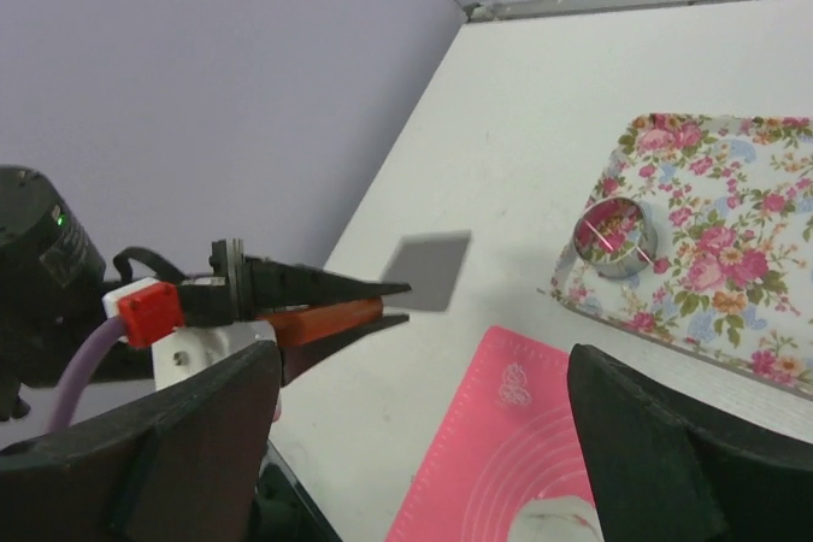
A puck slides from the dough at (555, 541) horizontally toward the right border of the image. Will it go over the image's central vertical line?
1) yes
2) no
2
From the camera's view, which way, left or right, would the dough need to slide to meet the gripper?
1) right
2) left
2
